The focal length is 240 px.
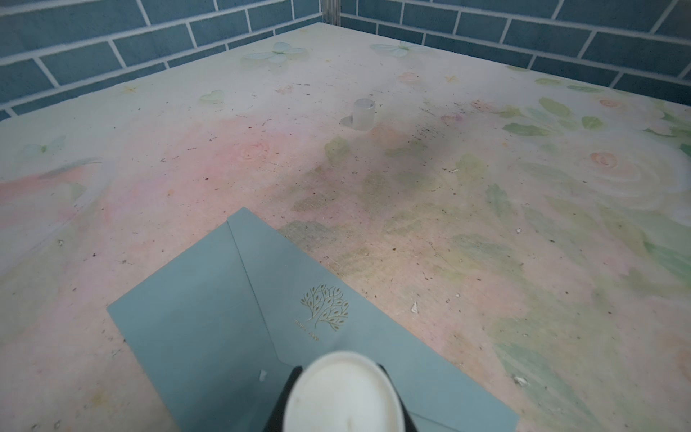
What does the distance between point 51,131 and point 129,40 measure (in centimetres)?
19.0

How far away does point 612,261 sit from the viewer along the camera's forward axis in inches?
6.99

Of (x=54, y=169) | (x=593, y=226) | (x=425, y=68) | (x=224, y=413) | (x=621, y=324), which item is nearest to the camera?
(x=224, y=413)

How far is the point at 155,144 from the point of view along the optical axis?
0.277 metres

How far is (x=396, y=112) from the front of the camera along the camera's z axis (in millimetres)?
317

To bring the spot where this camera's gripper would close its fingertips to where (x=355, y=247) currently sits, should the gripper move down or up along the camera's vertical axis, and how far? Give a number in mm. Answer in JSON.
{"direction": "up", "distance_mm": 42}

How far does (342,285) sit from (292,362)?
0.177ft

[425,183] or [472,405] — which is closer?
[472,405]

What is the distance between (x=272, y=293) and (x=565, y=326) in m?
0.187

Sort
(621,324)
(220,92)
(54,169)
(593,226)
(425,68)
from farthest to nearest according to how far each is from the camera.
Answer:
(425,68)
(220,92)
(54,169)
(593,226)
(621,324)

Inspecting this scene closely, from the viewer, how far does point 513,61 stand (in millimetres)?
455

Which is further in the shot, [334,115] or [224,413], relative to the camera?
[334,115]

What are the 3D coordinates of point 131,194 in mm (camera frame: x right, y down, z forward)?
(-192, -37, 227)

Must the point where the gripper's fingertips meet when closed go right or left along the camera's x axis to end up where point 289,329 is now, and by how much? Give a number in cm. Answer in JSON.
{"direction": "left", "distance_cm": 2.8}

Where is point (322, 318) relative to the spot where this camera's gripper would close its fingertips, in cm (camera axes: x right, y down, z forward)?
(-0.8, -0.2, 5.9)

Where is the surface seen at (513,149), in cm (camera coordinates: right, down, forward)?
(19.3, -8.8, 26.3)

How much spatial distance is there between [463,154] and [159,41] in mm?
514

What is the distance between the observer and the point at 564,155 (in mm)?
256

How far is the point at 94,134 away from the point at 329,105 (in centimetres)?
28.9

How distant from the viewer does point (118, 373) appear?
0.136 m

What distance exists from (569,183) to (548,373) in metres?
0.184

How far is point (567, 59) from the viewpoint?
1.348ft

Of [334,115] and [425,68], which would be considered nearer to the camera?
[334,115]

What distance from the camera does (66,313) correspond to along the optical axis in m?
0.158

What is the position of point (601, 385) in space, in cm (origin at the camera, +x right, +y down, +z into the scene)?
(14.5, 7.5, 13.1)

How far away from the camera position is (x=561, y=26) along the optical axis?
0.394 metres

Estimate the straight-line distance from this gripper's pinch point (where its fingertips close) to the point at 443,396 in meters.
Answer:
0.072
